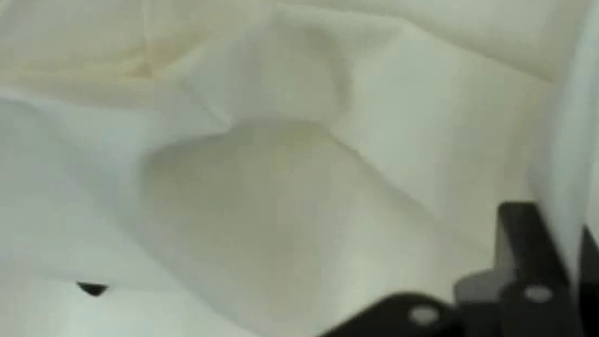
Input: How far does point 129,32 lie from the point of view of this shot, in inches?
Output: It's roughly 9.2 inches from the lens.
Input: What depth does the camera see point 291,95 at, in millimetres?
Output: Close to 228 millimetres.
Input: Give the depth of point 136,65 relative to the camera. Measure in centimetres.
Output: Its depth is about 23.4 centimetres.
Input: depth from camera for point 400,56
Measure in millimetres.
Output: I'd estimate 216 millimetres.
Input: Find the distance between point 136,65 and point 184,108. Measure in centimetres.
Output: Estimated: 1.9 centimetres.
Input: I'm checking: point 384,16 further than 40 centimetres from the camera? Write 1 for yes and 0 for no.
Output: 0
